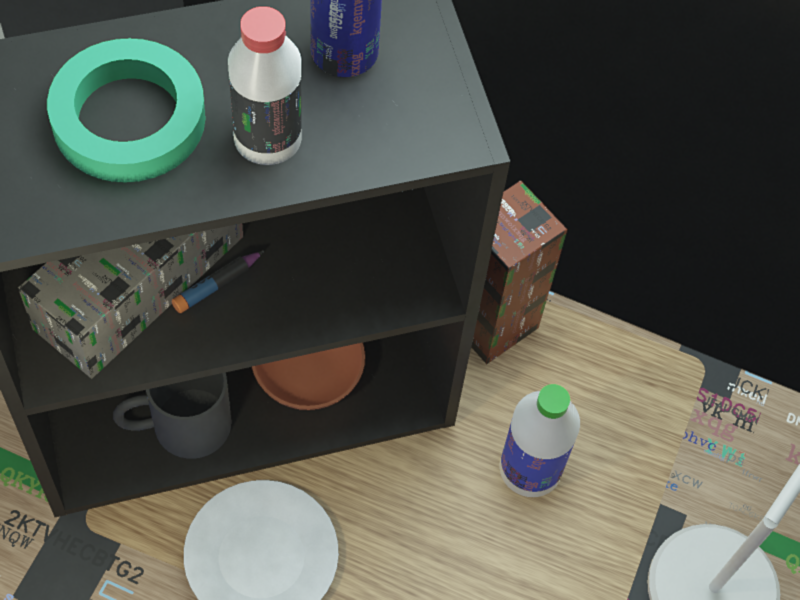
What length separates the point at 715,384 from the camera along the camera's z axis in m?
1.60

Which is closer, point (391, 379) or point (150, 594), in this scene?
point (150, 594)

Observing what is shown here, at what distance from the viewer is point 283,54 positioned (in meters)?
1.02

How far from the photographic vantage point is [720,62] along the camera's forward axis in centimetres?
170.7

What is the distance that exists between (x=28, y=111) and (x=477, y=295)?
417 millimetres

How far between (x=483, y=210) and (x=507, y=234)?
0.24 meters

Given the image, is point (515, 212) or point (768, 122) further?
point (768, 122)

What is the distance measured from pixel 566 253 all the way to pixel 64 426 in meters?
0.90

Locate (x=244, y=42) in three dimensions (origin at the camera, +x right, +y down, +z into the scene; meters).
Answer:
(-0.106, -0.175, 1.013)

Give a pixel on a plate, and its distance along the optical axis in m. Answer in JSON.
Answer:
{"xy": [261, 545], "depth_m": 1.478}

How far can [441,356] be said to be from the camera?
148.4 centimetres

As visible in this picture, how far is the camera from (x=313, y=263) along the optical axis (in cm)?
135.1

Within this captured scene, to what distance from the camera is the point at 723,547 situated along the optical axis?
1488 mm

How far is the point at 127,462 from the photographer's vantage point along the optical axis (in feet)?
4.93

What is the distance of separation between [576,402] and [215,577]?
0.42m

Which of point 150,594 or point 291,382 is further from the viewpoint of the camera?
point 291,382

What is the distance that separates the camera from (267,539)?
1.48 meters

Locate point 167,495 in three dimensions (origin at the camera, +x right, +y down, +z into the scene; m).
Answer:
(-0.235, 0.197, 1.502)
